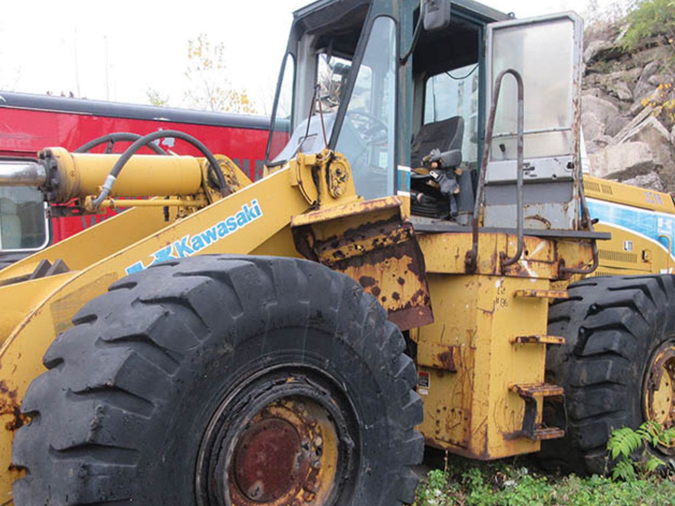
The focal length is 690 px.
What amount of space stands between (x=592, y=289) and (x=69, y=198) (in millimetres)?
3241

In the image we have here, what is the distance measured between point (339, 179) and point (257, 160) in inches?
196

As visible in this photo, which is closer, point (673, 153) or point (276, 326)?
point (276, 326)

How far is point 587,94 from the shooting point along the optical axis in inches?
666

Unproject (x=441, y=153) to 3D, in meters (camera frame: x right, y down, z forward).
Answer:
(0.71, -0.68, 4.79)

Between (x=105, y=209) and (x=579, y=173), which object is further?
(x=579, y=173)

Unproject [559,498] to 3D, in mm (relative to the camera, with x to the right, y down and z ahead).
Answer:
(1285, 1419, 3906)

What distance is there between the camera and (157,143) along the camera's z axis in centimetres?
486

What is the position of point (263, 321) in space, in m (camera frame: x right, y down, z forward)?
(-0.28, 0.26, 2.59)

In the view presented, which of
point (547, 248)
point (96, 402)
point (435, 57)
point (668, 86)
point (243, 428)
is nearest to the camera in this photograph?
point (96, 402)

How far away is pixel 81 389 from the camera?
2170 millimetres

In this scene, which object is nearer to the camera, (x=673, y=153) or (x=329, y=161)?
(x=329, y=161)

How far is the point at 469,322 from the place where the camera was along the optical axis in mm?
3935

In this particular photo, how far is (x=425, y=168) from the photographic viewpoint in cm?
484

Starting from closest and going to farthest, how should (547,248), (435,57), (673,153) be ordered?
(547,248) < (435,57) < (673,153)

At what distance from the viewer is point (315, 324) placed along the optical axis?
109 inches

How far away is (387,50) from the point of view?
4.12 m

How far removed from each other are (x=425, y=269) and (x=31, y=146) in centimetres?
481

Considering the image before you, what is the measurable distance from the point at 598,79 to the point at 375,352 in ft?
54.1

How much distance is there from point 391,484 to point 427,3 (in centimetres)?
253

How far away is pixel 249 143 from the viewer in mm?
8299

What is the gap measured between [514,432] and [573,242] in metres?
1.33

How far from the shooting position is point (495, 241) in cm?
398
